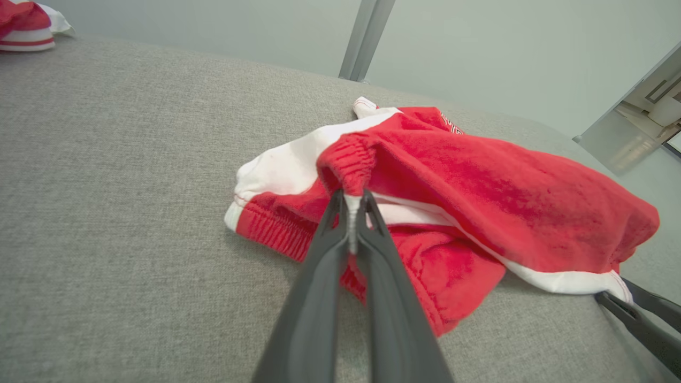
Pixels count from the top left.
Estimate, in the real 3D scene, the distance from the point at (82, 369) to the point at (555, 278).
27.5 centimeters
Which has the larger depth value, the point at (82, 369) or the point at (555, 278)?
the point at (555, 278)
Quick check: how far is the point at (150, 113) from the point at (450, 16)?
65.9 centimeters
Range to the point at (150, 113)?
18.4 centimeters
